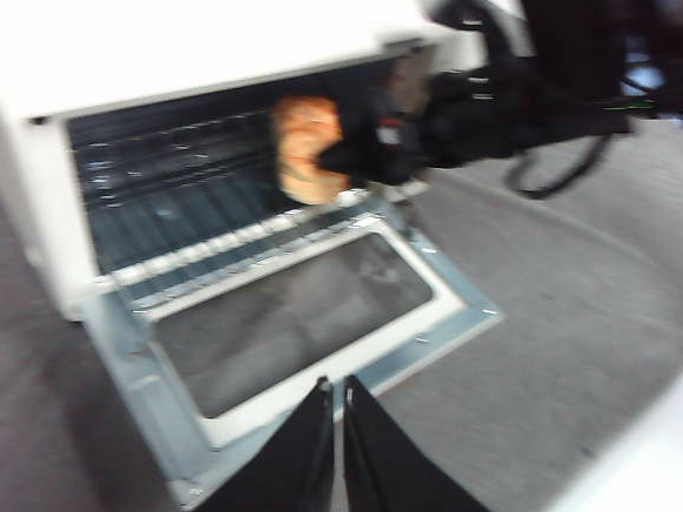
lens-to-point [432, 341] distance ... 42.0 cm
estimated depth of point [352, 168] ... 43.5 cm
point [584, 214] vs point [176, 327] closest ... point [176, 327]
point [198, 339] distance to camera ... 42.0 cm
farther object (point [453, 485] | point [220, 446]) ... point [220, 446]
